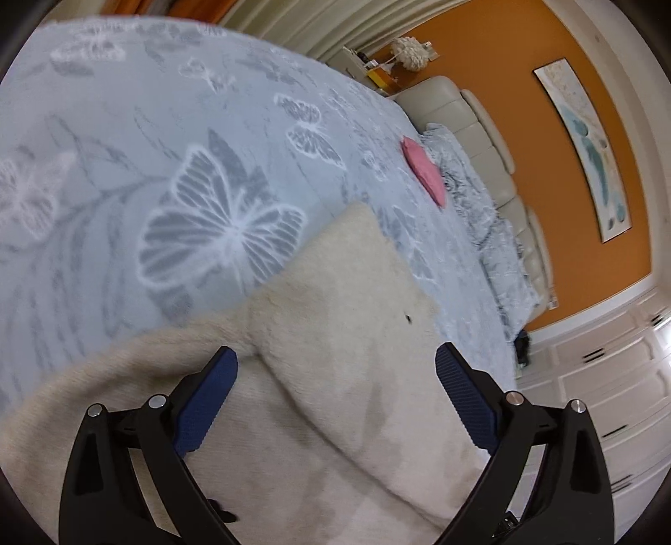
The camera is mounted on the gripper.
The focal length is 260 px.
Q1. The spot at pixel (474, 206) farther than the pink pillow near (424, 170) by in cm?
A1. 45.8 centimetres behind.

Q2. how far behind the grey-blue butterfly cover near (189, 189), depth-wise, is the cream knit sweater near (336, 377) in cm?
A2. Depth difference is 2.9 centimetres.

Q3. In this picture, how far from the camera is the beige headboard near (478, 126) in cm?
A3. Roughly 123.9 centimetres from the viewpoint.

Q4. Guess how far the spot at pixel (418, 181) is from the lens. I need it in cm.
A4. Close to 69.3 centimetres.

